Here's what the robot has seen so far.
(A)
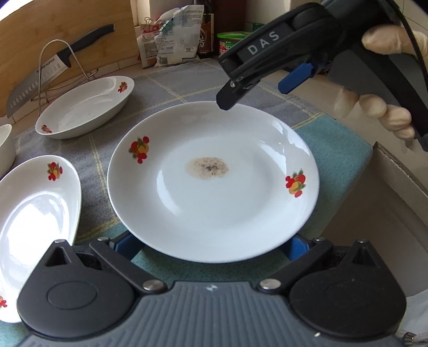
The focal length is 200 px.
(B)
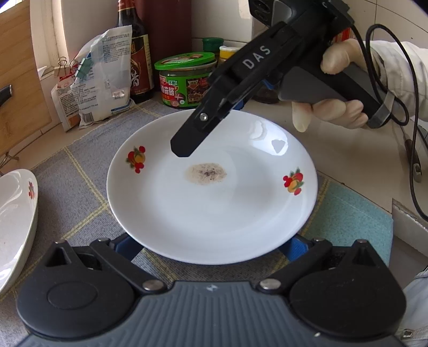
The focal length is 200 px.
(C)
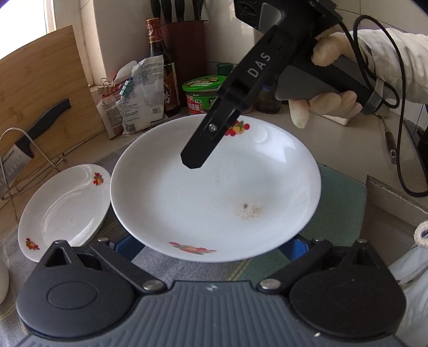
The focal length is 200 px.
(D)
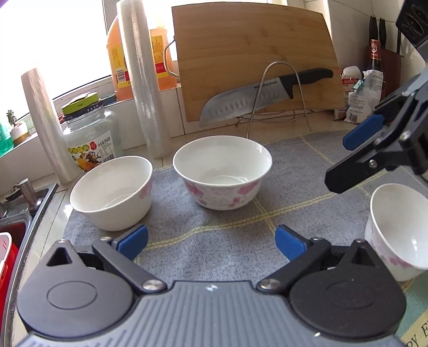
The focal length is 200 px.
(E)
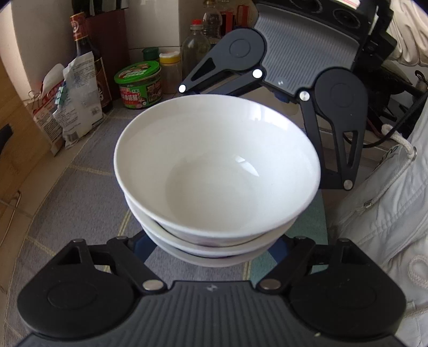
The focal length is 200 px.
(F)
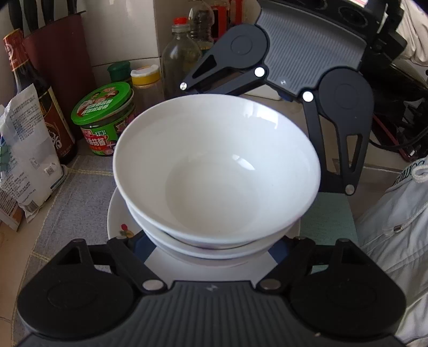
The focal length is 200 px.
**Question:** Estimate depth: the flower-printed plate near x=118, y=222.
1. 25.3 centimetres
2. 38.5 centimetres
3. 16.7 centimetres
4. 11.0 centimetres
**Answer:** 3. 16.7 centimetres

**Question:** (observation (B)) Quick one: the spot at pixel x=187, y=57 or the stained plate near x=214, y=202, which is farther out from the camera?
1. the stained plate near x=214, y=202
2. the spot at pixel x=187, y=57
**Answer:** 2. the spot at pixel x=187, y=57

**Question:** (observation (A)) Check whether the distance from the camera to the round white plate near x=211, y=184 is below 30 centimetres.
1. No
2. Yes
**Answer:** 2. Yes

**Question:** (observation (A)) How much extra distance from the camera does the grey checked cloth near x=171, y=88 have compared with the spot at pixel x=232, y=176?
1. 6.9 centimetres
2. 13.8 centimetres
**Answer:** 2. 13.8 centimetres

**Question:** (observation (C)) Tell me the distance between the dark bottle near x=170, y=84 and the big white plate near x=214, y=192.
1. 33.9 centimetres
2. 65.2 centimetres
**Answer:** 1. 33.9 centimetres

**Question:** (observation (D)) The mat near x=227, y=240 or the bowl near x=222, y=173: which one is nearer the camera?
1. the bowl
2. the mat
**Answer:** 2. the mat

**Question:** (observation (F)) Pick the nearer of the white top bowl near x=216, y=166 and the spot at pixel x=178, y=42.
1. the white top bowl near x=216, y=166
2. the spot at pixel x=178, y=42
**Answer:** 1. the white top bowl near x=216, y=166

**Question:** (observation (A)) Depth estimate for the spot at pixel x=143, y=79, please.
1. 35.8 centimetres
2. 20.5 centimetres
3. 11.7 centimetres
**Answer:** 1. 35.8 centimetres

